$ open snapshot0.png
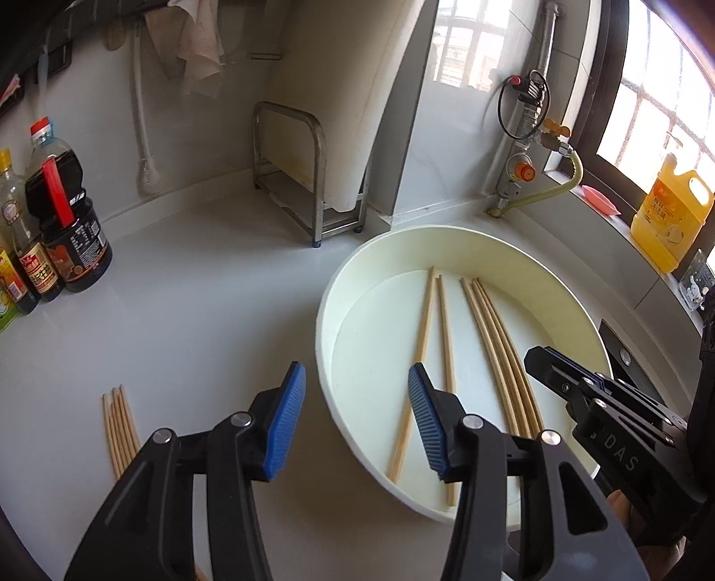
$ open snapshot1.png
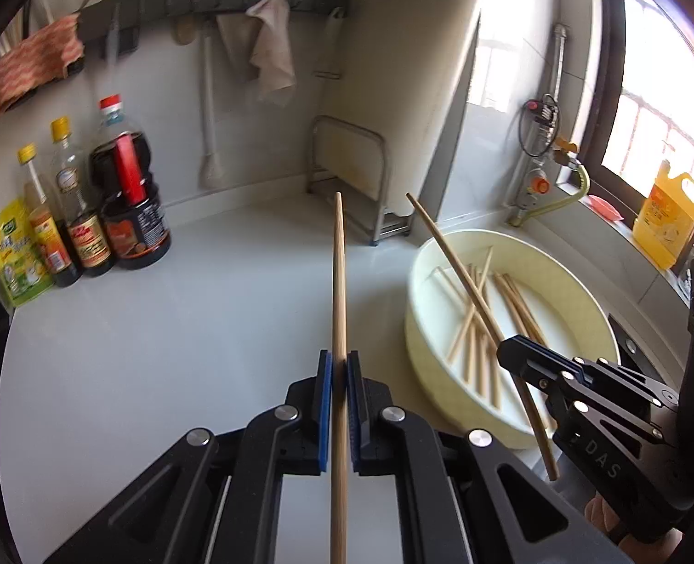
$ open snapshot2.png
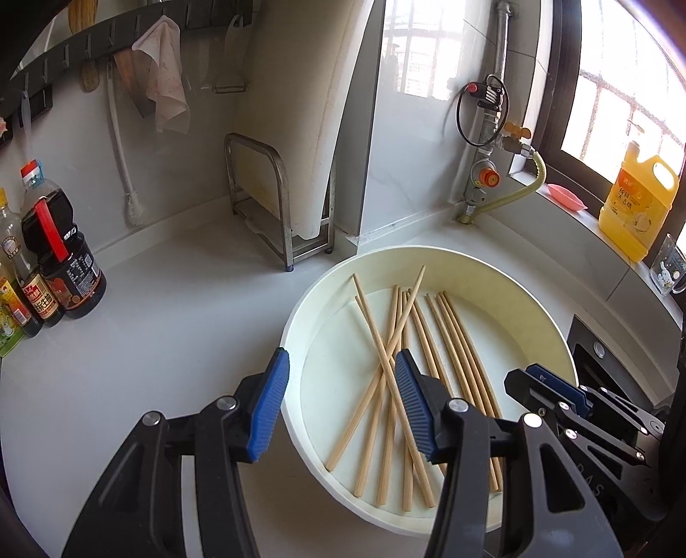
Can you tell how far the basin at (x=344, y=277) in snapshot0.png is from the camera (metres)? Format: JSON {"value_m": 0.22}
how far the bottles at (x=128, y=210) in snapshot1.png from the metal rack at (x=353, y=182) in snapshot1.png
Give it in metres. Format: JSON {"value_m": 0.35}
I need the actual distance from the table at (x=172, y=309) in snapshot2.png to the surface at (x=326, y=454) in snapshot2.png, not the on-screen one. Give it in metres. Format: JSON {"value_m": 0.27}
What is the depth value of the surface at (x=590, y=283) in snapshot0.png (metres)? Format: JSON {"value_m": 0.39}
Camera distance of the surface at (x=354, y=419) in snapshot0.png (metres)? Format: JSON {"value_m": 0.19}
